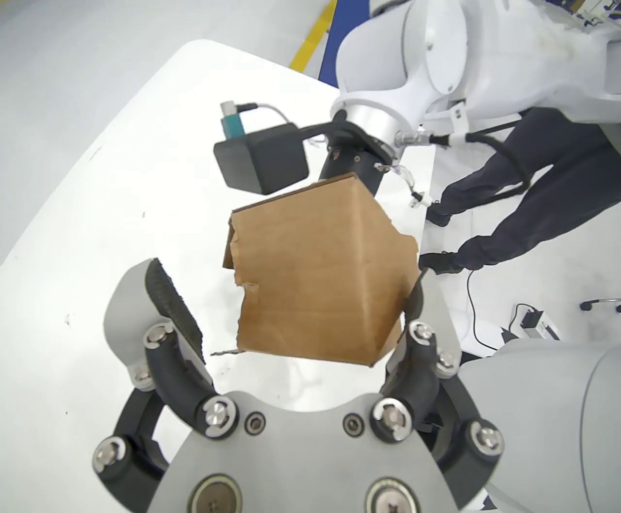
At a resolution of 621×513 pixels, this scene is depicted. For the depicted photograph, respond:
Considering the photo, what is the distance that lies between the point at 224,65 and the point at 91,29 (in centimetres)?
181.1

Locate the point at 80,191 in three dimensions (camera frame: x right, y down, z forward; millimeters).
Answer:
(-342, -110, 340)

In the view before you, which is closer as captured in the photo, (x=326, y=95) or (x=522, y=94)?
(x=522, y=94)

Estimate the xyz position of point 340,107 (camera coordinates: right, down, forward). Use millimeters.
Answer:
(34, -135, 199)

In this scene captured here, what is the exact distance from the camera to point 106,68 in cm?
122.3

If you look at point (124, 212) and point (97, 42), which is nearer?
point (124, 212)

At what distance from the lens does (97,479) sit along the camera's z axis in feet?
0.797

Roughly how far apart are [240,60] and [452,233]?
130.4cm

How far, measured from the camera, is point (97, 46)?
1.260 metres

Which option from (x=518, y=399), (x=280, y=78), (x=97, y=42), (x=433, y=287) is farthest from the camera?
(x=97, y=42)

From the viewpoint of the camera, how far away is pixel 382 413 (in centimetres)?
5.8

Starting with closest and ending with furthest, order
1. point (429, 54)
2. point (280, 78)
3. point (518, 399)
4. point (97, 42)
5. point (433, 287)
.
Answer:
point (433, 287) < point (429, 54) < point (518, 399) < point (280, 78) < point (97, 42)

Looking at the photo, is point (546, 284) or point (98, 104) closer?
point (98, 104)

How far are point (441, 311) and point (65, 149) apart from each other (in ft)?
5.365

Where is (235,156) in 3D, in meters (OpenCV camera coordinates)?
(-0.038, -0.061, 0.133)

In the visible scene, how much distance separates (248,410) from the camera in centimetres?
6.1

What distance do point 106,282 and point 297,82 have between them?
522 mm

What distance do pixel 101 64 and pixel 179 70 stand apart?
143.2cm

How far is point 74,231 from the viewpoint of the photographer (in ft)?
1.055

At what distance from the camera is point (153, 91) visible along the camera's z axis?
16.46 inches

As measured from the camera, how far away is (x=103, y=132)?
37.5 cm

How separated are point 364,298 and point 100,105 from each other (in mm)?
1741

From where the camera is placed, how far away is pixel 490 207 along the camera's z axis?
1416 millimetres
